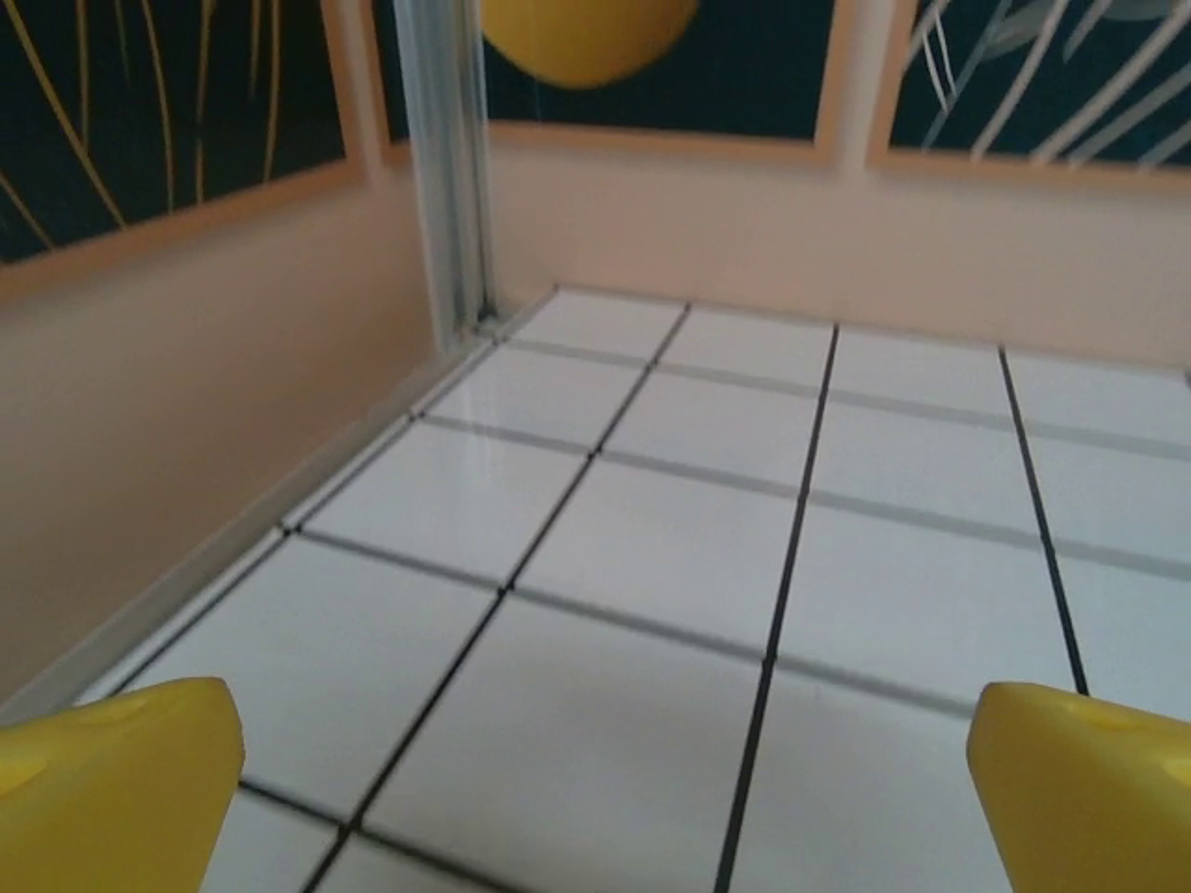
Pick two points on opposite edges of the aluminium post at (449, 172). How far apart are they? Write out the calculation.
Actual size ≈ 5.0 cm
Opposite edges: (415, 176), (486, 168)
Apparent size = sqrt((486 - 415)^2 + (176 - 168)^2) = 71 px
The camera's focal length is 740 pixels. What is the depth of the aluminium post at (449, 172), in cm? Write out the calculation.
Distance from the camera = focal length * actual size / apparent size = 740 * 5.0 / 71 = 52.1 cm
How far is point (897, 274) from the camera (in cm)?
45.9
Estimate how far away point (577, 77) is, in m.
0.465
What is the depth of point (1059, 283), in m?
0.431
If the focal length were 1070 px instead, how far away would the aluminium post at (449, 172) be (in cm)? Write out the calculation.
Distance from the camera = focal length * actual size / apparent size = 1070 * 5.0 / 71 = 75.4 cm
